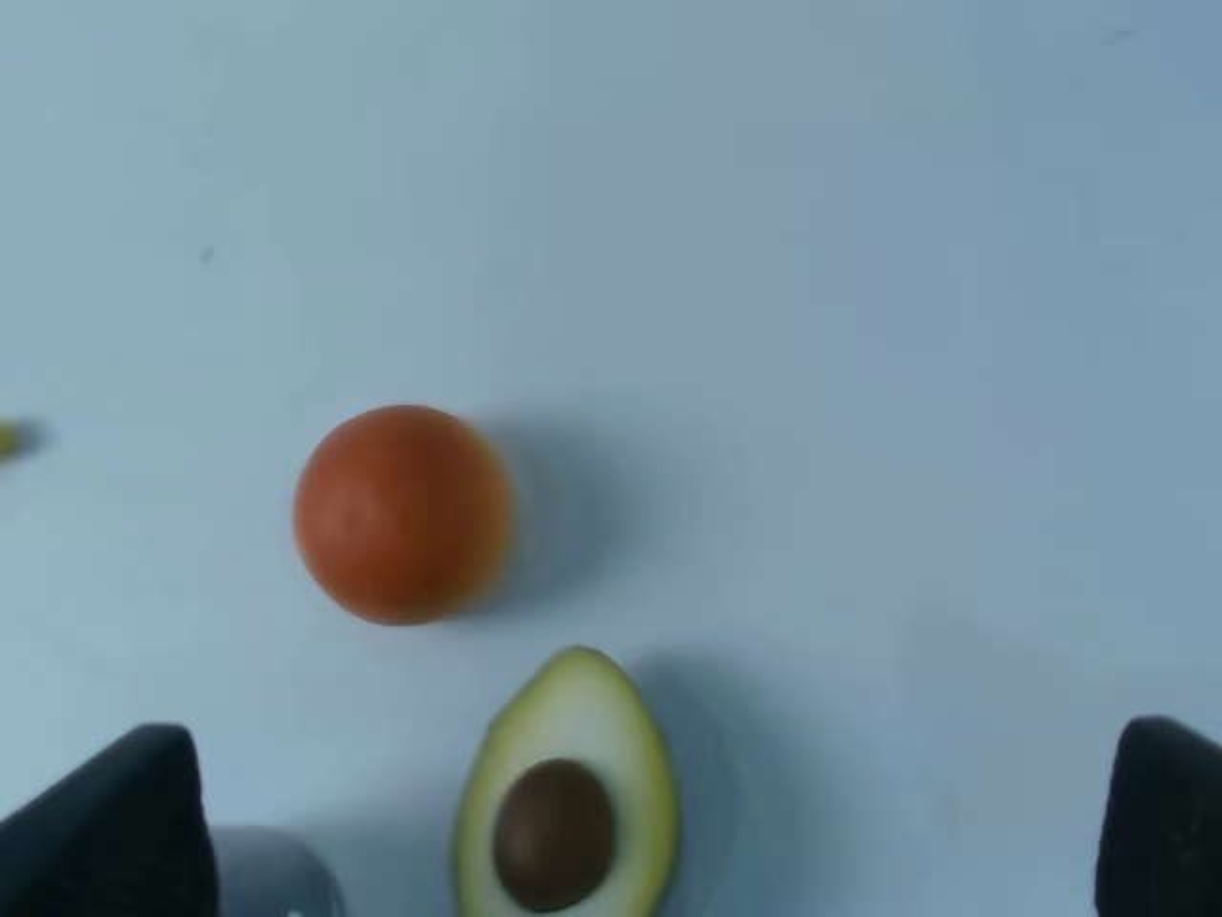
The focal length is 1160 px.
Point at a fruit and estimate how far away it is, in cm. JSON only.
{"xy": [566, 830], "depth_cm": 31.5}
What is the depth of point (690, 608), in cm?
37.7
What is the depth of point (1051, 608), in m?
0.371
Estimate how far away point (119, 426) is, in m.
0.408
